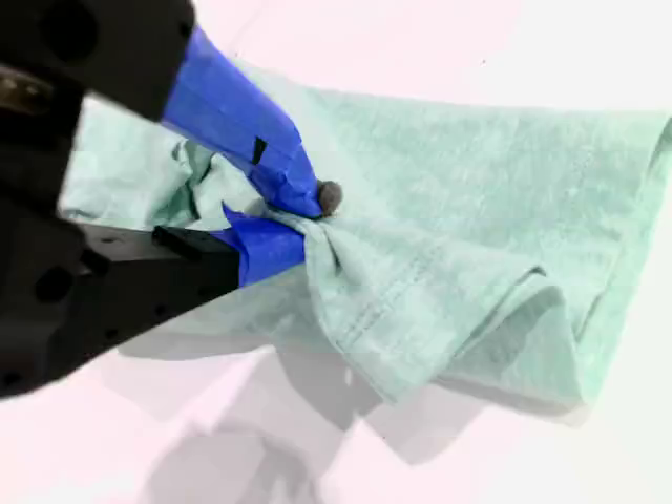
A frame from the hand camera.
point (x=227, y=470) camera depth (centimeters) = 15
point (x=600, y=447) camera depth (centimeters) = 12
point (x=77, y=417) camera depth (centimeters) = 19
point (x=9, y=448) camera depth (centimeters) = 19
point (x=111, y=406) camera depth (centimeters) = 18
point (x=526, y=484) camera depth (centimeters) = 12
